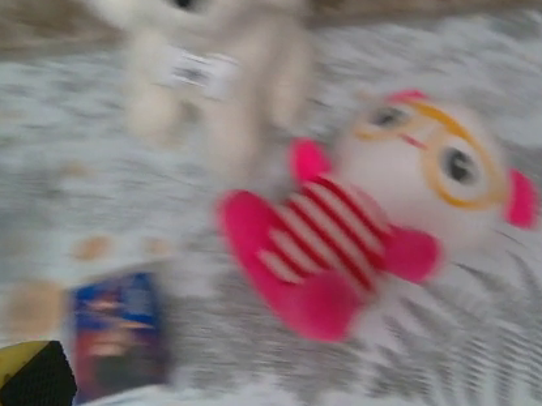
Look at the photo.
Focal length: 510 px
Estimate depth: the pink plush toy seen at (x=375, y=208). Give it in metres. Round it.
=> 0.30 metres, roughly.
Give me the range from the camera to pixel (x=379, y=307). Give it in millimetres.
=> Maybe 341 millimetres.
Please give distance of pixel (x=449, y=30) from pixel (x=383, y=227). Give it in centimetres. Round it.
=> ~30 centimetres
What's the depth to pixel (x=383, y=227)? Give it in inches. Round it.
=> It's about 12 inches away.
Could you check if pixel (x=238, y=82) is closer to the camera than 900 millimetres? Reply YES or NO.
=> YES
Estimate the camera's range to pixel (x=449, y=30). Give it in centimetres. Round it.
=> Its depth is about 50 centimetres.
